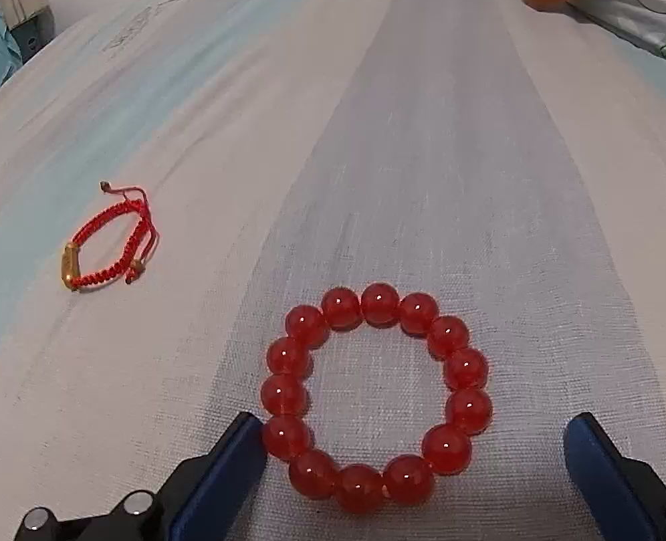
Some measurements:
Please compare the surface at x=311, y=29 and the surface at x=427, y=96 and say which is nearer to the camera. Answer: the surface at x=427, y=96
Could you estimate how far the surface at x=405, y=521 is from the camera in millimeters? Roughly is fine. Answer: 91 millimeters
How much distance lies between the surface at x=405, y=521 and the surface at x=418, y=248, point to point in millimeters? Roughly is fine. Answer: 100 millimeters
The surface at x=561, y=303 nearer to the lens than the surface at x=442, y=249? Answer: yes
